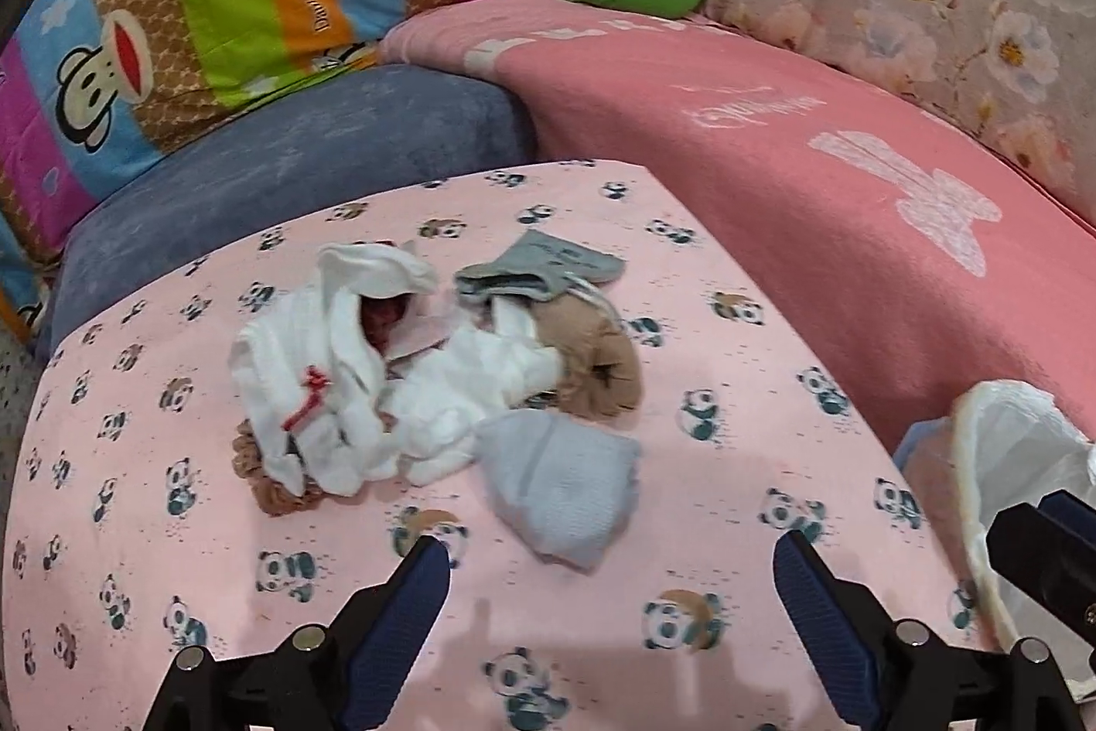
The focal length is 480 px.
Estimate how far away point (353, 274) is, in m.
0.180
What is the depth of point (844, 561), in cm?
20.5
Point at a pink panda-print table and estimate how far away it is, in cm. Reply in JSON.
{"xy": [587, 715], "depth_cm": 15.8}
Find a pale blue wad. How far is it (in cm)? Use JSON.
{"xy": [564, 483], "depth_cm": 17.2}
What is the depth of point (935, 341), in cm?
33.1
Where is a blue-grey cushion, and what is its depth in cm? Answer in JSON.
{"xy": [293, 158], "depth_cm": 41.3}
